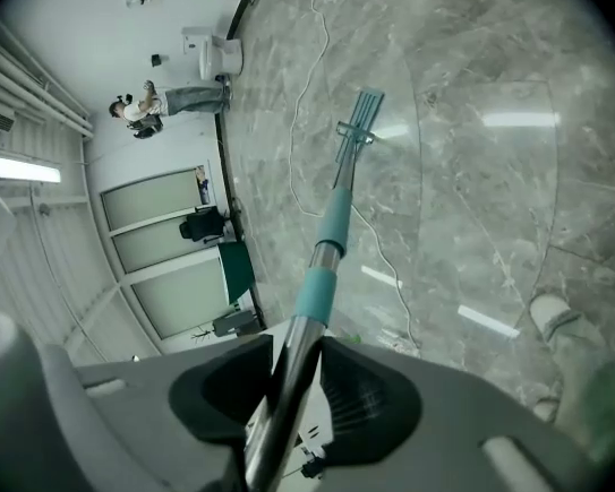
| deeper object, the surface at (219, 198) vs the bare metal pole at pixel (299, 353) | the surface at (219, 198) |
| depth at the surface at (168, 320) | 2.90 m |
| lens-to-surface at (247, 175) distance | 1.99 m |
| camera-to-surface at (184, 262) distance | 2.93 m |
